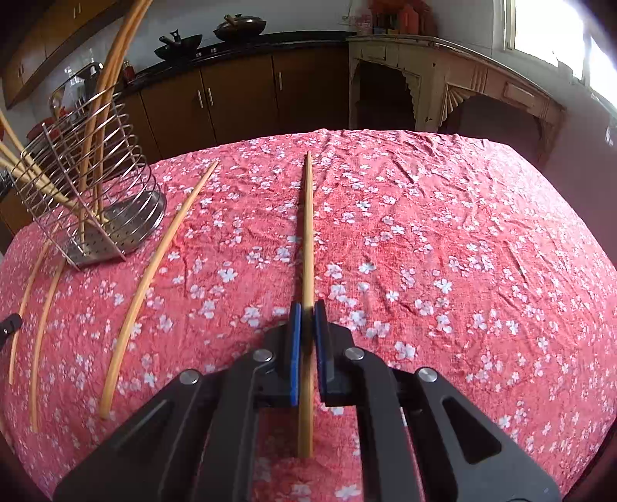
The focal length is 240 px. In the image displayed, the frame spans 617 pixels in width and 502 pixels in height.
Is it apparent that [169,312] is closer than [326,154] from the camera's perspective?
Yes

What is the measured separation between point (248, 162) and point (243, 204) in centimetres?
7.9

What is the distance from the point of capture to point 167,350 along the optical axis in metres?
0.115

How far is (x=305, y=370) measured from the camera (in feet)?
0.358

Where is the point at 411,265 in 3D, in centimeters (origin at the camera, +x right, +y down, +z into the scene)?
(7.0, 0.9, 14.9)

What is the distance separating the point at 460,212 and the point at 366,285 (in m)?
0.131

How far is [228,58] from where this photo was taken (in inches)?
33.59

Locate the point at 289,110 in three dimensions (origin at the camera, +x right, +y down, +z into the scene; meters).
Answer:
(-0.104, -0.787, 1.155)

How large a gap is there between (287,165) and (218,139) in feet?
4.028

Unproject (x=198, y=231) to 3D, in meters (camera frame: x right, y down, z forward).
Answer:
(-0.090, -0.016, 0.179)

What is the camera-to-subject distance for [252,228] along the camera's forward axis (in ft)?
0.585

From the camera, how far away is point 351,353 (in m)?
0.079

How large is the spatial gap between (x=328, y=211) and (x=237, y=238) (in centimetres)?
7.5

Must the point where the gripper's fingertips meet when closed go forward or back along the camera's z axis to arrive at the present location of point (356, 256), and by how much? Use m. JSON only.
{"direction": "forward", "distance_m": 0.028}

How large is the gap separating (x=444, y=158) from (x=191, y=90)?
1279mm

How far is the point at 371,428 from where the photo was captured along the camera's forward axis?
0.154 ft

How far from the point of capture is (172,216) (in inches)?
7.68

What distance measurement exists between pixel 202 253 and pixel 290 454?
5.62 inches

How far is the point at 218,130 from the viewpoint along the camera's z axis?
1164 millimetres

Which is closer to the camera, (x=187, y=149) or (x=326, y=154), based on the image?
(x=326, y=154)

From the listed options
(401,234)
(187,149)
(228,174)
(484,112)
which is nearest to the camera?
(401,234)

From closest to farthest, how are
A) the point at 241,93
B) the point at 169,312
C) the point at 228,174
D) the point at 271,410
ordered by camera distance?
1. the point at 271,410
2. the point at 169,312
3. the point at 228,174
4. the point at 241,93

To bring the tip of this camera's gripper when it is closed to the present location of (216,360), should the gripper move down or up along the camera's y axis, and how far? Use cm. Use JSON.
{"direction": "down", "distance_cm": 2.3}

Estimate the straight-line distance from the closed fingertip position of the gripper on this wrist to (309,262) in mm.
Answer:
37

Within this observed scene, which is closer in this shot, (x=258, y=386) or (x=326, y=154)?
(x=258, y=386)

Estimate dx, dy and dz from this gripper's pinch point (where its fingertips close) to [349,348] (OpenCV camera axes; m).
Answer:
(0.016, 0.001, -0.042)

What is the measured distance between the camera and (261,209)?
0.630 ft
